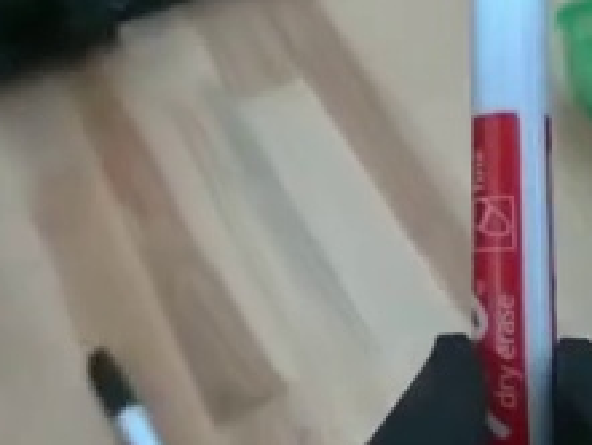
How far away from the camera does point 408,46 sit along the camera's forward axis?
544mm

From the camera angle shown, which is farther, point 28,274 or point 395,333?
point 28,274

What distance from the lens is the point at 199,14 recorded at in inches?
23.04

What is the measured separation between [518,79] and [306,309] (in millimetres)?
352

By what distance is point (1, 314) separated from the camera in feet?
1.554

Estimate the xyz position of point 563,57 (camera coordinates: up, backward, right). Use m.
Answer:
(0.100, -0.507, 0.161)

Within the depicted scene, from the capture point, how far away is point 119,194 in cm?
50.8

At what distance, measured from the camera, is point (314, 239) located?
1.548 feet

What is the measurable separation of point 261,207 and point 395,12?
0.560 ft

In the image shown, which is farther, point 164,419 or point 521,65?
point 164,419

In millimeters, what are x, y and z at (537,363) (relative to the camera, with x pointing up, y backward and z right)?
(-16, -97, 28)

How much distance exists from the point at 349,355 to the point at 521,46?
1.108 ft

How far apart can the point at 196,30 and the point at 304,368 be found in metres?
0.253

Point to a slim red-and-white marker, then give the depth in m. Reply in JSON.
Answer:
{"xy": [504, 191], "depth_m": 0.101}

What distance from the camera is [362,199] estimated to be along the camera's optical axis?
48.2 cm

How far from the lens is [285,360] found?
1.424ft

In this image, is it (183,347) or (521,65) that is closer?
(521,65)

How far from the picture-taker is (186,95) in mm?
545
